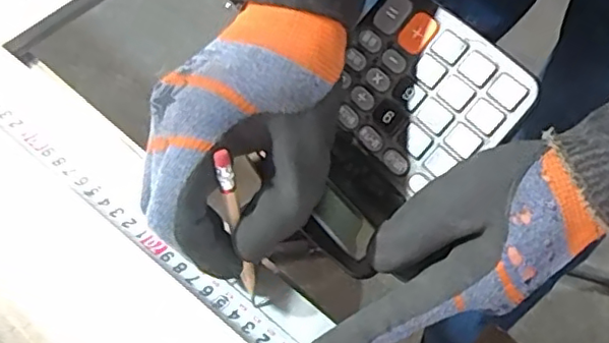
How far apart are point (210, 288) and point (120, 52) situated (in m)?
1.090

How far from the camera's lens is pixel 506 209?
11.50 inches

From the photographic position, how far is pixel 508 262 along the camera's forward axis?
29.3 centimetres

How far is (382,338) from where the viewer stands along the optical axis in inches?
11.86

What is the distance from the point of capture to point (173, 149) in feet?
0.883

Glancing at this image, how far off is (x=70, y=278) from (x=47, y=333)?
0.123ft

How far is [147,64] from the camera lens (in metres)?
1.376

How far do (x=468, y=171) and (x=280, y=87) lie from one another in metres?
0.105

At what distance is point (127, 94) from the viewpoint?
4.356 ft

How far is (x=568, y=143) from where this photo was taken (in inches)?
11.87

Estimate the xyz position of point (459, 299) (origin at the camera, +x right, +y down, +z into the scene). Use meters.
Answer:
(0.077, 0.063, 0.298)

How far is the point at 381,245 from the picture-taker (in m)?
0.317

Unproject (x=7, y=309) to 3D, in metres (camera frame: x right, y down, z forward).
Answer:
(-0.182, 0.085, 0.384)

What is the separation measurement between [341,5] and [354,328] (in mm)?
160

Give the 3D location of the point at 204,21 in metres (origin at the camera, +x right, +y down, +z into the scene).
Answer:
(-0.233, -0.352, 1.461)

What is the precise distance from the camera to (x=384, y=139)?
13.80 inches
